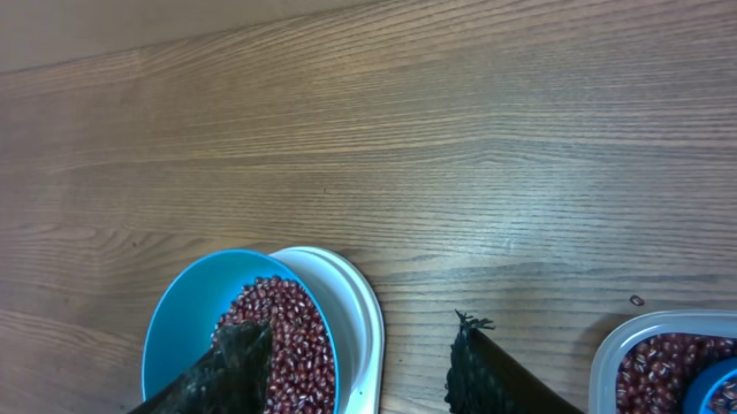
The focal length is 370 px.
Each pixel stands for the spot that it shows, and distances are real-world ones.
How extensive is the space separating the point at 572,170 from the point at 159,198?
0.442 m

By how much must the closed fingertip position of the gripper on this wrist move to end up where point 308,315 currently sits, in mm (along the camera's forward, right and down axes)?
(198, -45, 52)

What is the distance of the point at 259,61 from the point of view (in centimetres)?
42.9

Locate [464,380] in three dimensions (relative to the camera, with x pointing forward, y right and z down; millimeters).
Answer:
(85, 23, 40)

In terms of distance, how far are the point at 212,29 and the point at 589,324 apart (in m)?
0.503

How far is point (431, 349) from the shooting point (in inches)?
12.08

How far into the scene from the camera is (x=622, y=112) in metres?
0.284

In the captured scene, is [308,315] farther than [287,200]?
No

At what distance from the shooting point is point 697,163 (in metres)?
0.262

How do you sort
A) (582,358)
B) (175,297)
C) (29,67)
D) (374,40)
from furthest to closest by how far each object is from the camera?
(29,67), (374,40), (175,297), (582,358)

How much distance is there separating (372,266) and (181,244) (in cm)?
23.4

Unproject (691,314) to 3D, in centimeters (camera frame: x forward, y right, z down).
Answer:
(19.4, 17.1, 5.7)

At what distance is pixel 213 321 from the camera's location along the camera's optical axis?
322mm

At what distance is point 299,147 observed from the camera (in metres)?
0.388

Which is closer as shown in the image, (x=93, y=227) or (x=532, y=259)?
(x=532, y=259)

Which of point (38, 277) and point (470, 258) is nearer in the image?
point (470, 258)

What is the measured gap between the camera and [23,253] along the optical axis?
0.534m

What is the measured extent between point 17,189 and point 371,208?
22.88 inches

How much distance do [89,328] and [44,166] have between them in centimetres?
26.8

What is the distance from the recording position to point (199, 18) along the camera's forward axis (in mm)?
442

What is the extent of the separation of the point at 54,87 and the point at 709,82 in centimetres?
80.0

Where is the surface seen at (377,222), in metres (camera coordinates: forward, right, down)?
(0.343, 0.011, 0.016)

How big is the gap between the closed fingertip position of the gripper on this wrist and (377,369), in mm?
228

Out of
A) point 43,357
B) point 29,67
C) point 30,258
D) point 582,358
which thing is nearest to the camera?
point 582,358

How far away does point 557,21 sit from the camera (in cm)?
31.3

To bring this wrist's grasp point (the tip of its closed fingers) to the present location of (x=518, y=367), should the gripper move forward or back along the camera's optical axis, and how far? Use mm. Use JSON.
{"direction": "back", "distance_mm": 25}

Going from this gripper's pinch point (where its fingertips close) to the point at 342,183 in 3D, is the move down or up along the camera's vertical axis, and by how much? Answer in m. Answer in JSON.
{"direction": "up", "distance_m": 0.056}
